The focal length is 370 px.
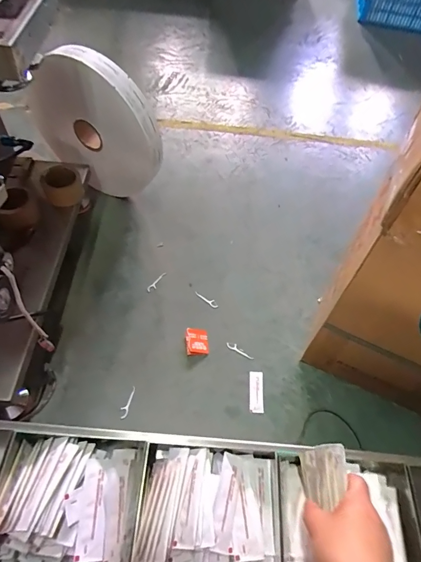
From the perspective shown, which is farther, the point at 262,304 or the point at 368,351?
the point at 262,304

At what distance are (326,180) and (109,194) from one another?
0.792 m

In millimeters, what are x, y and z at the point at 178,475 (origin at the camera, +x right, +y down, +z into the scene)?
(-35, 217, 418)

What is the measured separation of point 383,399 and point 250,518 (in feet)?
1.892

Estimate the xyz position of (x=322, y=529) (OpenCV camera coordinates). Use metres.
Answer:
(0.102, 0.226, 0.338)

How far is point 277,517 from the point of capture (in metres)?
0.418

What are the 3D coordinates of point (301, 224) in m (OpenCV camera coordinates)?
(0.298, -0.186, 1.220)

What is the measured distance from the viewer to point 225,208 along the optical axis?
121.8cm

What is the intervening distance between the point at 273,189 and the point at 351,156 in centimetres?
41.9

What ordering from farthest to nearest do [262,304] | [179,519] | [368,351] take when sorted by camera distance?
1. [262,304]
2. [368,351]
3. [179,519]

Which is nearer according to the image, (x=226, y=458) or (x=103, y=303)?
(x=226, y=458)

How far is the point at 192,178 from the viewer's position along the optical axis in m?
1.301

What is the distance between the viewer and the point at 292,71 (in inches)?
78.72

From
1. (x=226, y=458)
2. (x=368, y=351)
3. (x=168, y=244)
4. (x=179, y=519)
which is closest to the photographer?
(x=179, y=519)

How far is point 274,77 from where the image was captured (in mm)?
2022

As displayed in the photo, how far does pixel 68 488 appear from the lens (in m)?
0.403

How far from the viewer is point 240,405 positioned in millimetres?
848

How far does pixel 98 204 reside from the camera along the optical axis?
1.228 meters

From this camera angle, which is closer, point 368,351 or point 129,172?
point 368,351

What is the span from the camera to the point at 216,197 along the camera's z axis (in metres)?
1.256

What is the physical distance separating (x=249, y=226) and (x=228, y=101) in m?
0.775

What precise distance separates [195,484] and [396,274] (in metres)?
0.434

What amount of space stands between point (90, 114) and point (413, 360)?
1.017 metres
